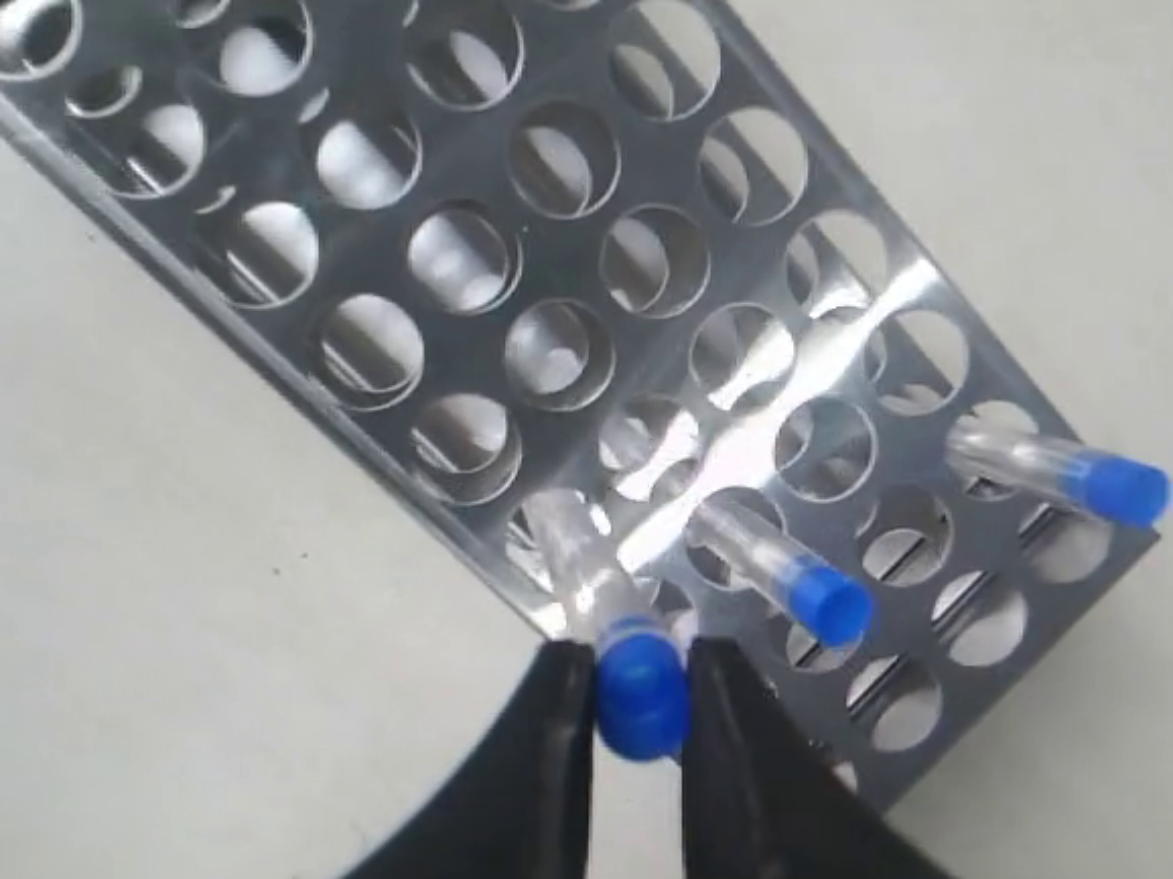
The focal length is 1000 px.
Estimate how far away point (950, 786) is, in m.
0.32
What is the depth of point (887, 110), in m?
0.29
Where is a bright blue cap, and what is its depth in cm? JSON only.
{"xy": [642, 691], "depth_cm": 11.5}
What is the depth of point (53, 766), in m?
0.27
